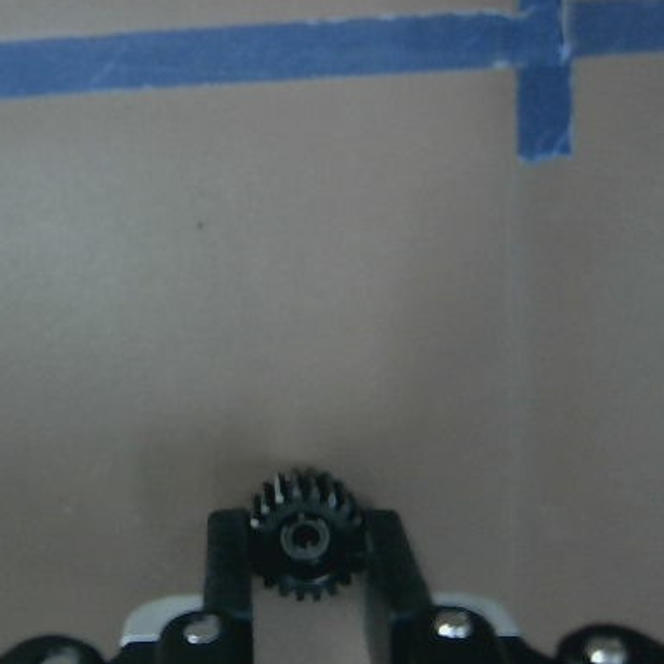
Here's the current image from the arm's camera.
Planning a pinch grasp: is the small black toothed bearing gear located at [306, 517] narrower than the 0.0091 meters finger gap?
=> no
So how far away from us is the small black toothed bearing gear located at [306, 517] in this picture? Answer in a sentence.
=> Looking through the camera, the small black toothed bearing gear located at [306, 517] is about 0.148 meters away.
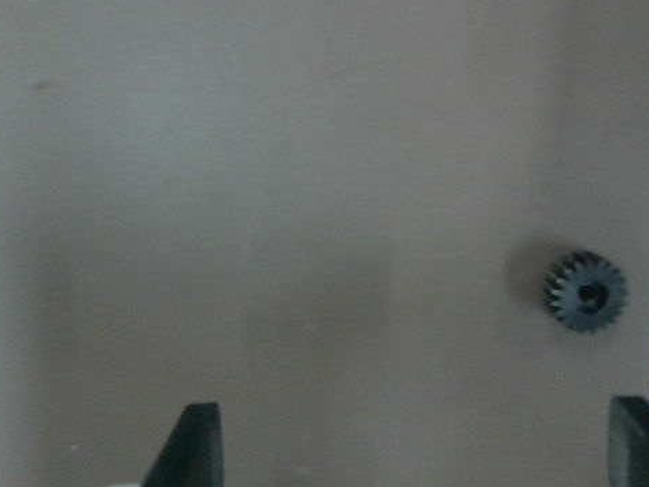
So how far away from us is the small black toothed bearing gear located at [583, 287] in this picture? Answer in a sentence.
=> Looking through the camera, the small black toothed bearing gear located at [583, 287] is about 0.181 meters away.
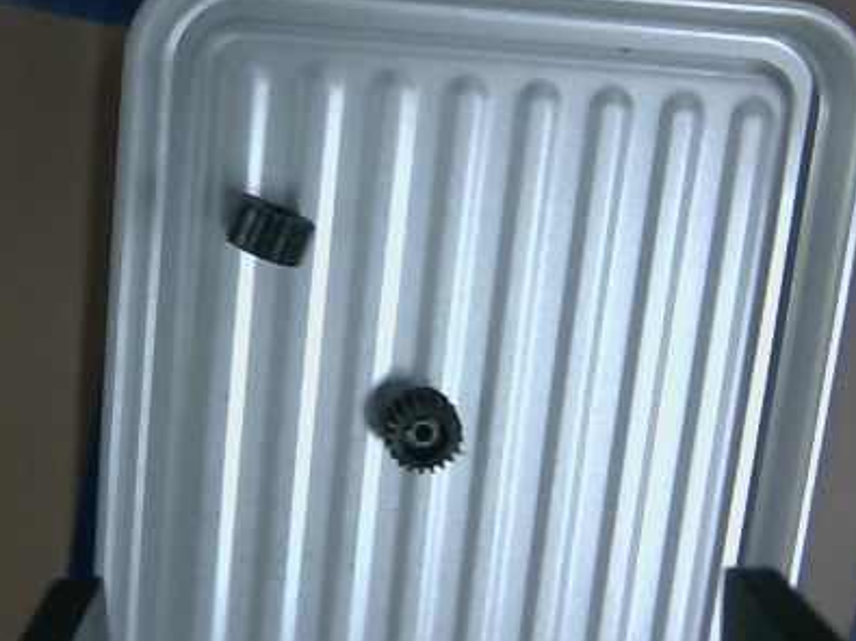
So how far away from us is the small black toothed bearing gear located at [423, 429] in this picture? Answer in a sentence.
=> Looking through the camera, the small black toothed bearing gear located at [423, 429] is about 0.270 meters away.
